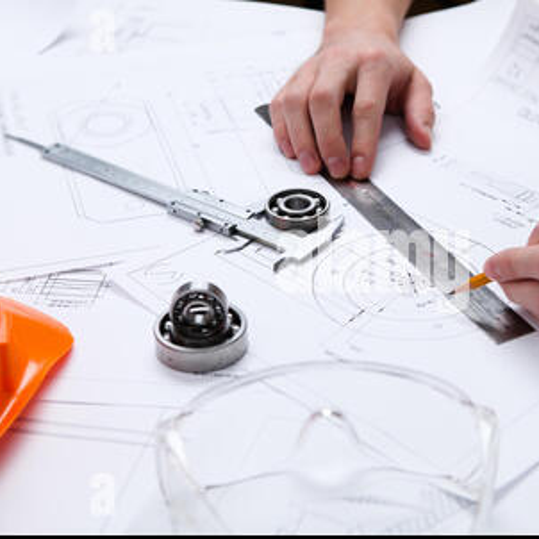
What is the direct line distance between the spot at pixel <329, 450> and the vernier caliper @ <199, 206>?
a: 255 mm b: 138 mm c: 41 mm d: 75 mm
a
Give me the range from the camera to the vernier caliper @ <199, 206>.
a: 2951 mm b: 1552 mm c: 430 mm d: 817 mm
d
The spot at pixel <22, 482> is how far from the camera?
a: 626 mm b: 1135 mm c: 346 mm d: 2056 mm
a
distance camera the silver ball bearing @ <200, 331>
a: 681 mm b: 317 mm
a
